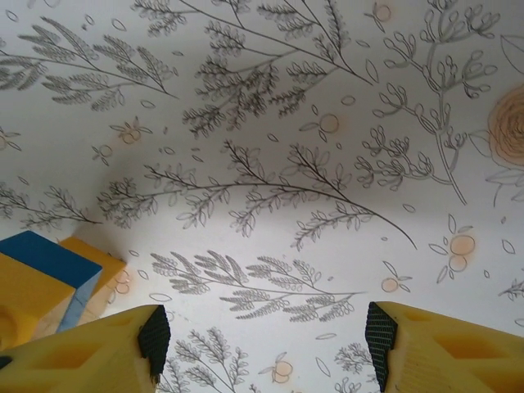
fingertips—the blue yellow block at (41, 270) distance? 3.4 in.
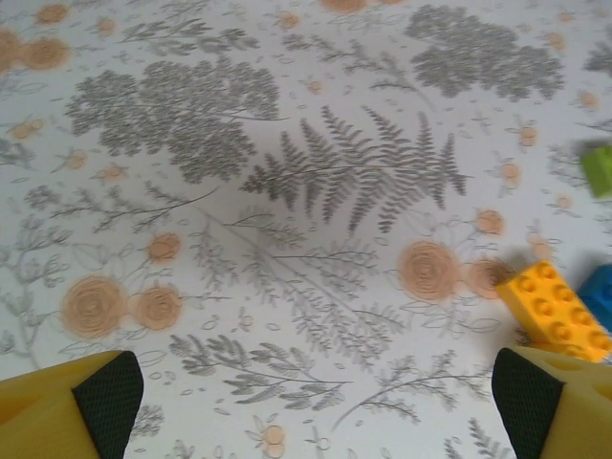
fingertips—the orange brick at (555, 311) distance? 7.6 in.
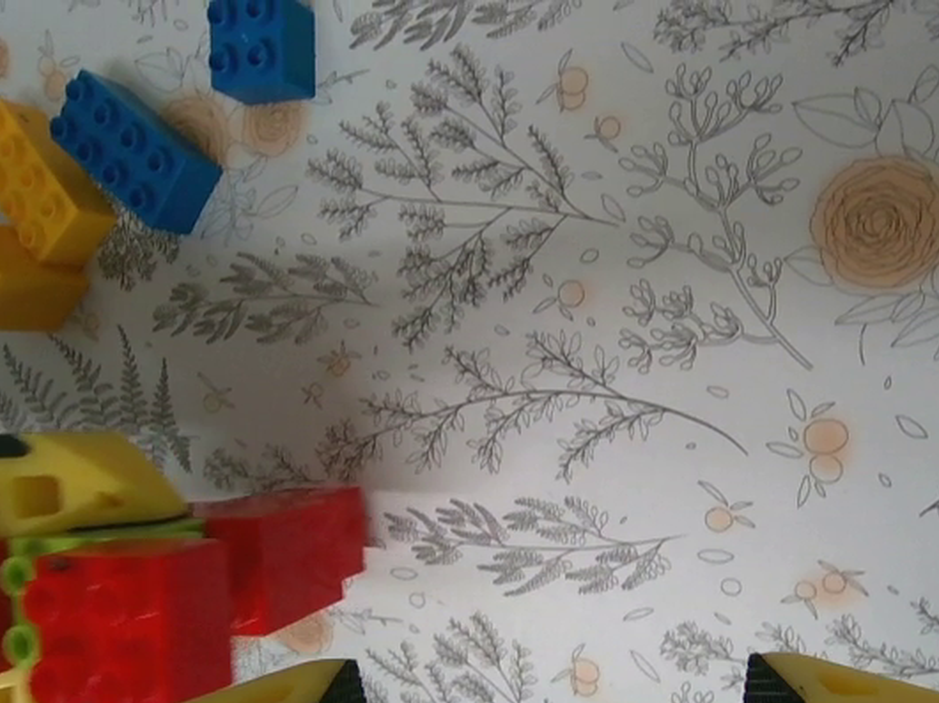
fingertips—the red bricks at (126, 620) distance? 3.6 in.
